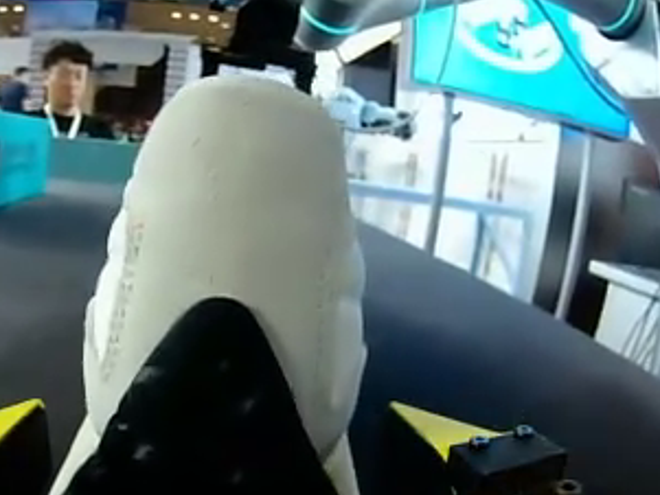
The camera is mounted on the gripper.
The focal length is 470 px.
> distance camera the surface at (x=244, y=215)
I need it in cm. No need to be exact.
Depth: 9cm.
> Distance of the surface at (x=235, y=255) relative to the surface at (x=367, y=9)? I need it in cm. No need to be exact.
About 66cm apart.
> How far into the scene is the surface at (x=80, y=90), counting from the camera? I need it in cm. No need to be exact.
Somewhere near 156cm.
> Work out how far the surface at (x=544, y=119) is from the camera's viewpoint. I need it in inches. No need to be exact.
About 66in from the camera.
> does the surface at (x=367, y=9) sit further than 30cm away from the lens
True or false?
True.
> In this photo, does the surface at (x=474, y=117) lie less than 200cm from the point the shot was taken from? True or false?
False.
